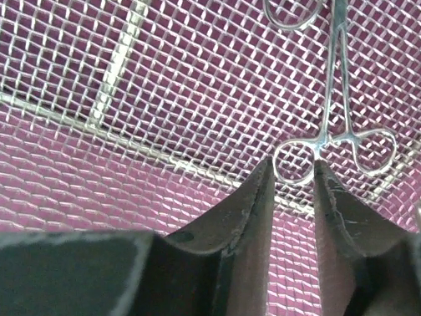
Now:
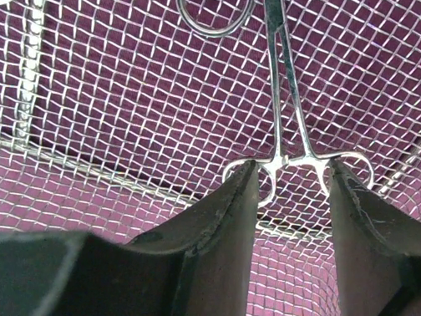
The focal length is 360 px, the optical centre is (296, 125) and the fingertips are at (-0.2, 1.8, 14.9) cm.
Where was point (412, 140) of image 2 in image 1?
out of view
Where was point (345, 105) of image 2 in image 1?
[379, 91]
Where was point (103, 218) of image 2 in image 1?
[159, 195]
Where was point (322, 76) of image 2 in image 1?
[364, 66]
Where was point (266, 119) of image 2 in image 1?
[316, 103]
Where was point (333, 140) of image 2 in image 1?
[366, 121]
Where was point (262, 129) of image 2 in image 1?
[311, 111]
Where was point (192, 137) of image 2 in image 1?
[251, 118]
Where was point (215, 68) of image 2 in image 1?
[282, 57]
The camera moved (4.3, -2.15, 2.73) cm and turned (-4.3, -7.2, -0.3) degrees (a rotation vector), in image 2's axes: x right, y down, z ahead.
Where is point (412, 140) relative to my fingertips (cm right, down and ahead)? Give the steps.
Match in image 1: out of view, so can't triangulate
Estimated depth ≈ 15.1 cm
Right of the camera = (x - centre x) × depth / focal length = (412 - 296) × 15.1 / 360 = 4.9 cm
Down from the camera = (y - centre y) × depth / focal length = (140 - 125) × 15.1 / 360 = 0.6 cm
From the fingertips = (right, down, depth) - fingertips = (4.9, 0.6, 15.1) - (-0.2, 1.8, 14.9) = (5.1, -1.2, 0.2) cm
Would closing now pinch that exact spot? no
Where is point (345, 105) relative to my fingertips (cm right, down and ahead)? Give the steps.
Match in image 1: (379, 91)
Lens distortion: small
Corrected for the turn = (379, 91) rotated by (4.3, 7.2, 0.3) degrees = (430, 62)
Disparity in x = 430 - 345 = 85 px
Pixels from centre = 430 - 296 = 134 px
Depth = (focal length × move right - pixels from centre × move ahead) / disparity = (360 × 4.3 - 134 × 2.73) / 85 = (1548 - 365.82) / 85 = 1182.18 / 85 = 13.9 cm
Right of the camera = (x - centre x) × depth / focal length = (345 - 296) × 13.9 / 360 = 1.9 cm
Down from the camera = (y - centre y) × depth / focal length = (105 - 125) × 13.9 / 360 = -0.8 cm
From the fingertips = (right, down, depth) - fingertips = (1.9, -0.8, 13.9) - (-0.2, 1.8, 14.9) = (2.1, -2.6, -1.0) cm
Would closing now pinch that exact spot? no
